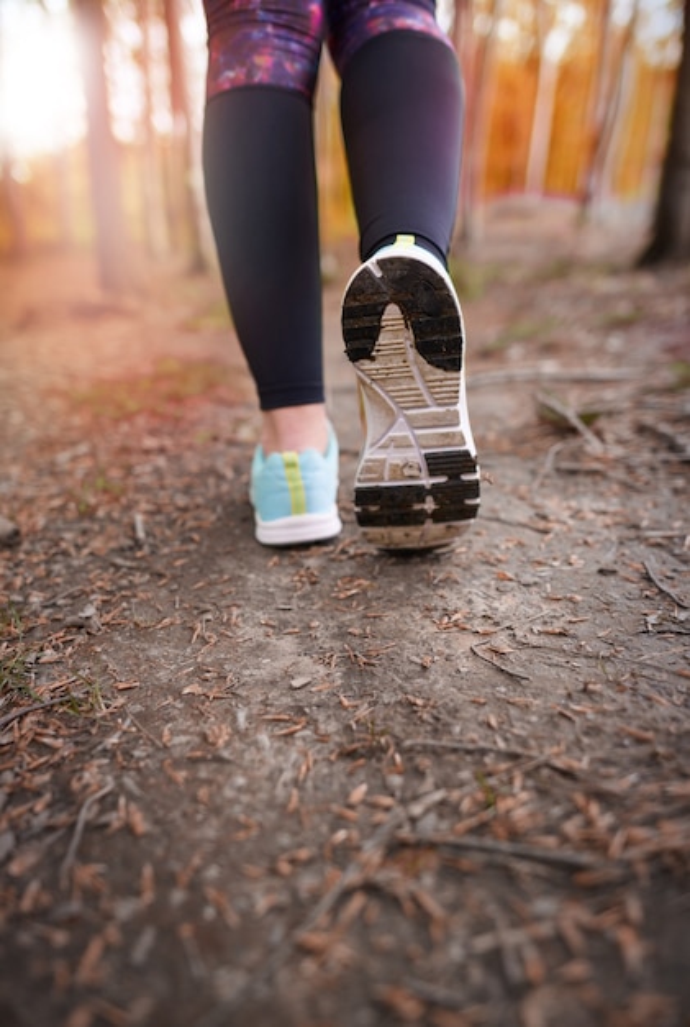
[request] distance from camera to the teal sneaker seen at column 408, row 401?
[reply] Depth: 67.4 centimetres.
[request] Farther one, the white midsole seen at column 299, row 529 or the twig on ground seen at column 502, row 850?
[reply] The white midsole is the more distant one.
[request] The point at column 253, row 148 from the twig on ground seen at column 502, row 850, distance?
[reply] Looks like 53.7 centimetres.
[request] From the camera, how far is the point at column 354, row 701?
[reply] 60.8 centimetres, roughly.
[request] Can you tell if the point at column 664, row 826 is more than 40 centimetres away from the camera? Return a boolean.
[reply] true
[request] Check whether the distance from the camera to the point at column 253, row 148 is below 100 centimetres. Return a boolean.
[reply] true
